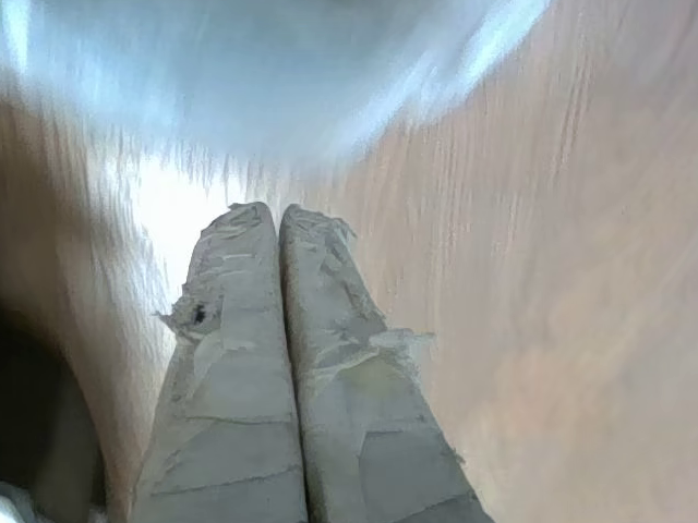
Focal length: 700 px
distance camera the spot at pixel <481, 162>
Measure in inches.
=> 23.2
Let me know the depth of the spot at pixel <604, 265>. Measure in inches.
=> 27.0
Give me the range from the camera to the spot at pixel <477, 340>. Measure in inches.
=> 28.2
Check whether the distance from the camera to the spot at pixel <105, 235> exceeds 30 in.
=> No.
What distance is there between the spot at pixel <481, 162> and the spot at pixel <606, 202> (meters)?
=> 0.123
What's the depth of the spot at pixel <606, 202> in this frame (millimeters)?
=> 639
